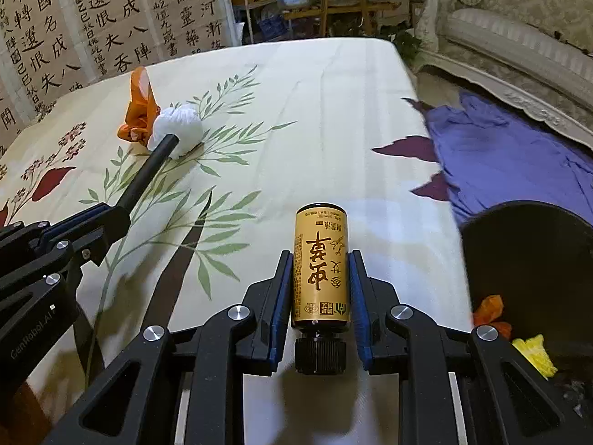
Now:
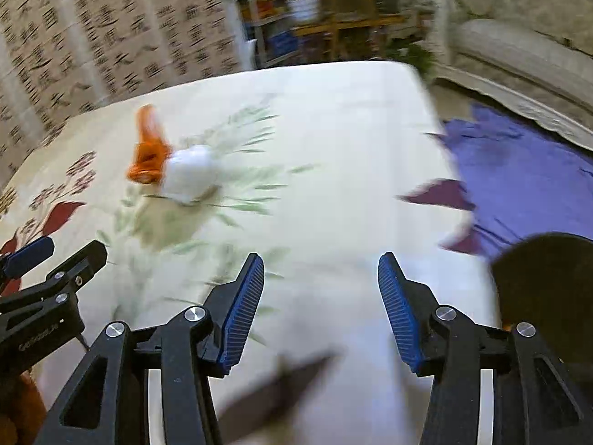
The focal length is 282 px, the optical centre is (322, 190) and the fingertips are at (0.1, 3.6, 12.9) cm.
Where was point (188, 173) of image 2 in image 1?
[175, 128]
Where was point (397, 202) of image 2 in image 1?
[370, 153]
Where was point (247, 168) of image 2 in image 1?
[230, 127]
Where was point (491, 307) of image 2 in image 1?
[457, 249]
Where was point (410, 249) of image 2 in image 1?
[381, 193]
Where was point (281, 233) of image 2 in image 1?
[257, 180]
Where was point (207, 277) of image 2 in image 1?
[186, 220]
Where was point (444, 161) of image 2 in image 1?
[419, 122]
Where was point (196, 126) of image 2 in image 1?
[183, 93]
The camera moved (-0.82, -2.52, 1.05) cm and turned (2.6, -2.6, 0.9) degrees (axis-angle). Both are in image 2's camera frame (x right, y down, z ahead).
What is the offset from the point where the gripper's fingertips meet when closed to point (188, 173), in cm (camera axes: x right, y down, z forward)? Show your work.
Same point in image 1: (175, 128)
Lens distortion: too large to triangulate
Depth by eye: about 18.7 cm
Right of the camera: about -9.6 cm
Down from the camera: about -1.2 cm
Offset = (right, down, depth) - fingertips = (-9.6, -1.2, 18.7) - (0.1, 3.6, 12.9) = (-9.7, -4.8, 5.8) cm
Between the fingers? no
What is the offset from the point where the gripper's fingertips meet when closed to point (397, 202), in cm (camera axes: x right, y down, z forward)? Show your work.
Same point in image 1: (370, 153)
Lens distortion: small
Without the rotation = (370, 153) rotated by (-2.6, 2.6, -0.9) degrees = (383, 165)
Shift in y = 165 - 202 = -37 px
Pixels from centre = 165 - 190 = -25 px
Depth = (focal length * move down - pixels from centre * move ahead) / shift = (282 * (-2.52) - (-25) * 1.05) / (-37) = (-710.64 - (-26.25)) / (-37) = -684.39 / (-37) = 18.5 cm
Right of the camera: about 5.1 cm
Down from the camera: about 0.8 cm
Offset = (right, down, depth) - fingertips = (5.1, 0.8, 18.5) - (0.1, 3.6, 12.9) = (5.0, -2.8, 5.6) cm
Between the fingers? no
